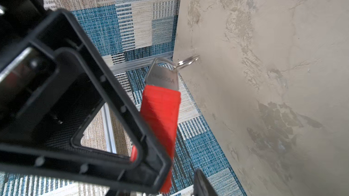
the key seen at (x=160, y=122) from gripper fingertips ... 3.8 cm
